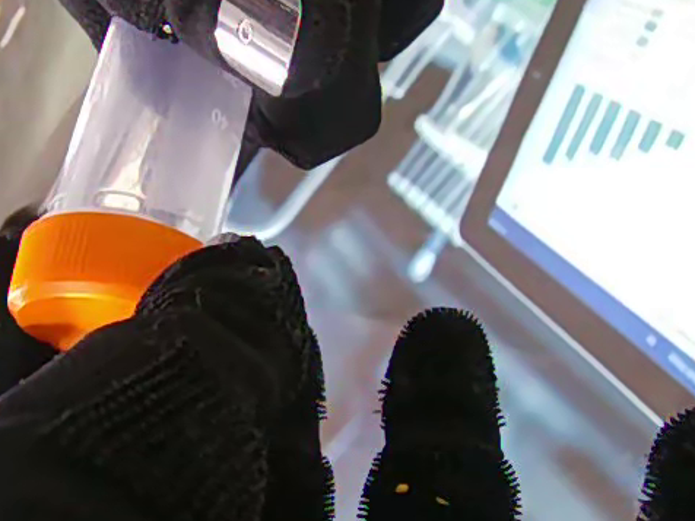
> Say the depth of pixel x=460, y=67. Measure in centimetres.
Close to 95.7 centimetres.
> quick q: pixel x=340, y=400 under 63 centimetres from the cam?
nope
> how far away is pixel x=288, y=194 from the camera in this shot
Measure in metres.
1.071 metres.
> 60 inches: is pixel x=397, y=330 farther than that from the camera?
nope
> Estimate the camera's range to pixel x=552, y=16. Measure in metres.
Its depth is about 0.899 metres.
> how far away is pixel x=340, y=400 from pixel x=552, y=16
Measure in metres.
Estimated: 0.463 metres.
